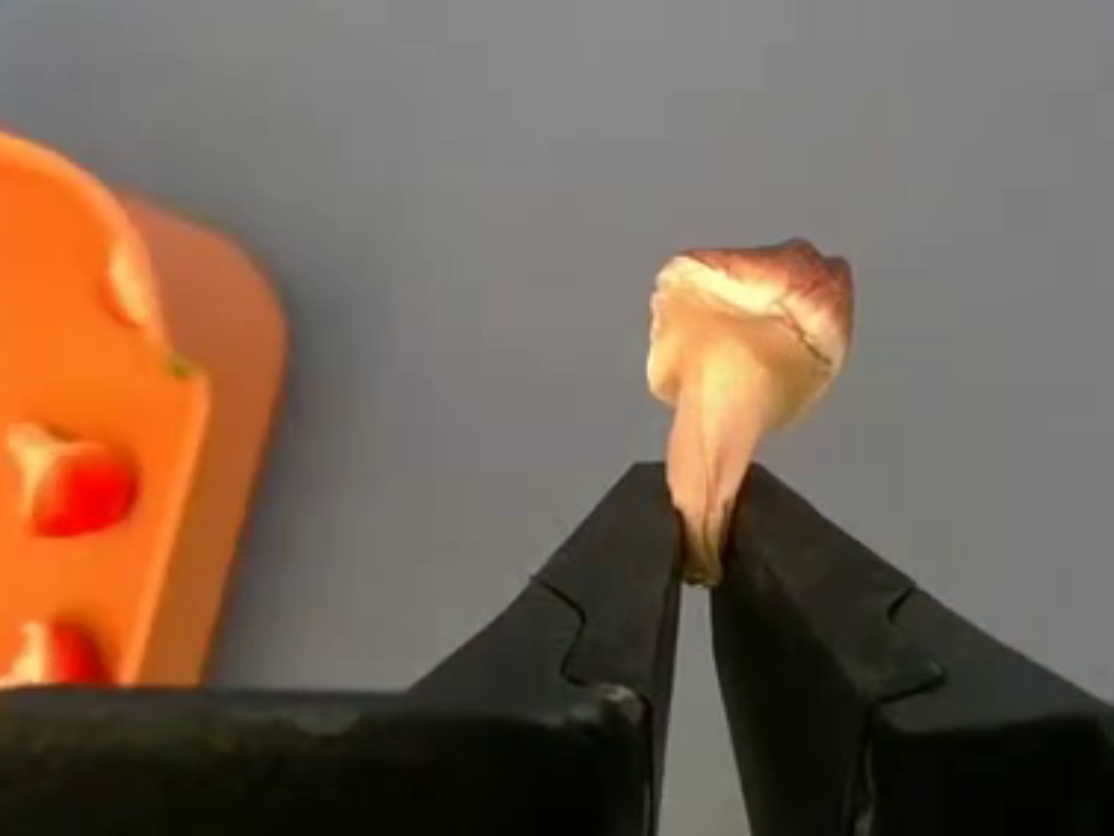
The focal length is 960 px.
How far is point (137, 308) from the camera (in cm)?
17.9
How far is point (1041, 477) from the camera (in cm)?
21.0
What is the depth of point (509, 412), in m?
0.24
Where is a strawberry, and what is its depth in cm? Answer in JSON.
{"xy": [75, 471], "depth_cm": 25.1}
